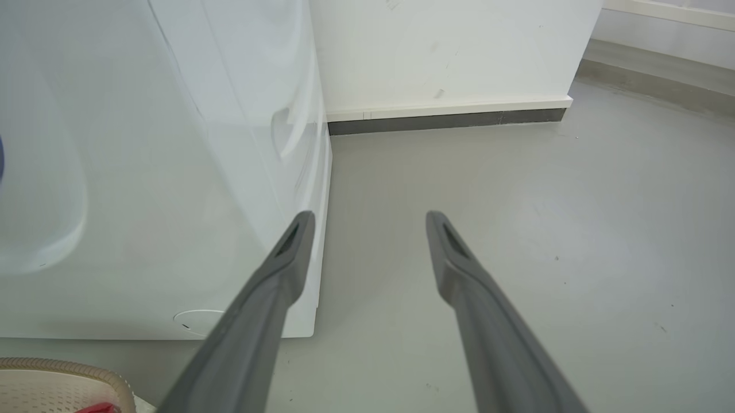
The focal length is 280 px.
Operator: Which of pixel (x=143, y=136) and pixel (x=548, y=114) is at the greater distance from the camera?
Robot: Pixel (x=548, y=114) is deeper.
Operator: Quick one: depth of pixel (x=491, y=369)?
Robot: Somewhere near 62 millimeters.
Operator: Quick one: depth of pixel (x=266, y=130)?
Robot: I'd say 263 millimeters.
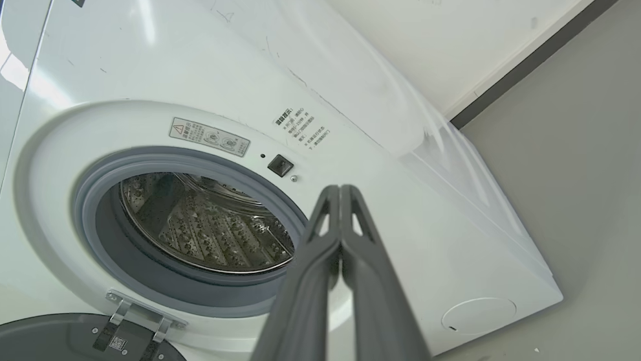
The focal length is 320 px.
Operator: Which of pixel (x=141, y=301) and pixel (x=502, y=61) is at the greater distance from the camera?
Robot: Pixel (x=502, y=61) is deeper.
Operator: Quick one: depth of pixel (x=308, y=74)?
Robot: Somewhere near 297 millimeters.
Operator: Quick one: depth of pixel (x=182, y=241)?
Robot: I'd say 758 millimeters.
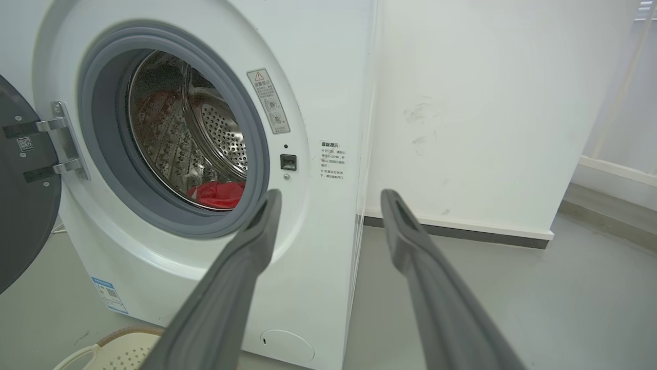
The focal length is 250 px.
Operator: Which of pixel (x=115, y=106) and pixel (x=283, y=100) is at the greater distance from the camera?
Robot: Pixel (x=115, y=106) is deeper.
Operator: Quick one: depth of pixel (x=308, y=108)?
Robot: Somewhere near 290 millimeters.
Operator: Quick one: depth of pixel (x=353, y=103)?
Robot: I'd say 277 millimeters.
